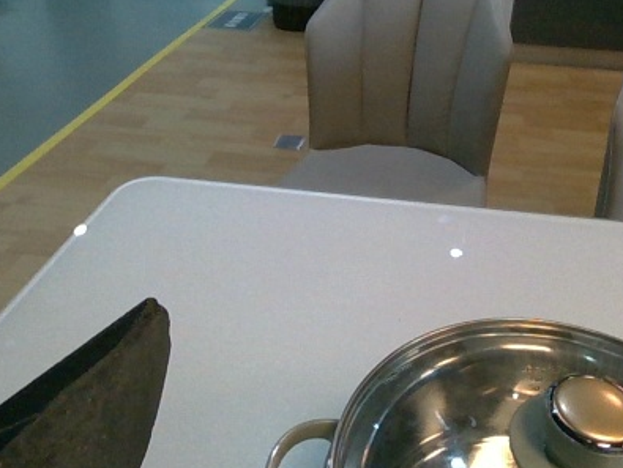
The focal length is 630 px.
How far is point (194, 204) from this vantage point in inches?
32.28

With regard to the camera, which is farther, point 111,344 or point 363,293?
point 363,293

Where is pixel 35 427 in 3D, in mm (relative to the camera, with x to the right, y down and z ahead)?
(-30, 21, 74)

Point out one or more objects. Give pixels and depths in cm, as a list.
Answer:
- lid knob (596, 415): 27.8 cm

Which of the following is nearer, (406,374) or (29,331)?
(406,374)

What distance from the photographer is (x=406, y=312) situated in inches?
24.91

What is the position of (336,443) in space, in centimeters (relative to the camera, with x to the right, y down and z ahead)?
(1.4, 11.0, 33.9)

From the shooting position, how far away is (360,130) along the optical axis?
58.08 inches

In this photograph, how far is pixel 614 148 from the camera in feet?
3.387

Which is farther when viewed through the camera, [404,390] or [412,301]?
[412,301]

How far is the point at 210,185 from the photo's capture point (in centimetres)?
85.8

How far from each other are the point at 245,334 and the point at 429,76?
0.910 m

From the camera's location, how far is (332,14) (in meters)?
1.288

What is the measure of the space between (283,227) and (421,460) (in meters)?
0.428

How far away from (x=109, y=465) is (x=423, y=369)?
12.22 inches

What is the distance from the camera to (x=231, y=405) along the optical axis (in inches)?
21.33

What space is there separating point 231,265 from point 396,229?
20.1 centimetres

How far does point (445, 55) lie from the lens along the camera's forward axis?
51.13 inches
